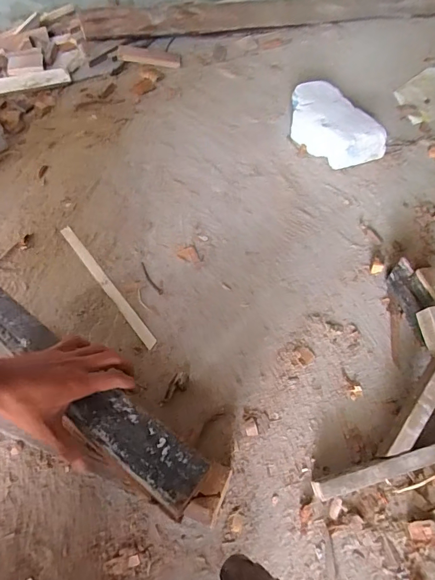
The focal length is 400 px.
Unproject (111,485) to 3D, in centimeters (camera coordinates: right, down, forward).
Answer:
(-12.6, 23.2, 46.9)

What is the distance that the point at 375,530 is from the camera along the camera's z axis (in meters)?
0.451

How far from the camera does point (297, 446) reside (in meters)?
0.500

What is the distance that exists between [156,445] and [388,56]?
1114 millimetres

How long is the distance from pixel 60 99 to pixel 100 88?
97mm

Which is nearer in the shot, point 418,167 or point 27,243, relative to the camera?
point 27,243

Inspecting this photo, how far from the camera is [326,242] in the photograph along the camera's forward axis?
0.689 metres

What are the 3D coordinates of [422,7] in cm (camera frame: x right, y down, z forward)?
(60.2, -83.3, 116.3)

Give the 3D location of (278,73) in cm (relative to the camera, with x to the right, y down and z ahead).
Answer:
(15.3, -54.5, 99.5)

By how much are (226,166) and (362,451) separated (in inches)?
21.99

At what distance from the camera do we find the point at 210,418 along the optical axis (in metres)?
0.509

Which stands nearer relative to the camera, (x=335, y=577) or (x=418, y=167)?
(x=335, y=577)

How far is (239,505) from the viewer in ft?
1.513

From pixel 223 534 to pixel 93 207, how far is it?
1.820 ft

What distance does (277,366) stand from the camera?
55.6cm

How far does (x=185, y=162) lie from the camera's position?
0.791 metres

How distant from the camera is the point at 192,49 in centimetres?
102.5

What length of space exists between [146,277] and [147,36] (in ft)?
2.392

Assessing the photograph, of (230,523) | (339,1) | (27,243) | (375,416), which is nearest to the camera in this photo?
(230,523)

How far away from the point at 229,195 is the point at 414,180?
1.211 feet

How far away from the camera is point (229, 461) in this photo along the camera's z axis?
48.7cm

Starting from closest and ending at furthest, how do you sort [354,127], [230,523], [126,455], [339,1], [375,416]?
[126,455] < [230,523] < [375,416] < [354,127] < [339,1]
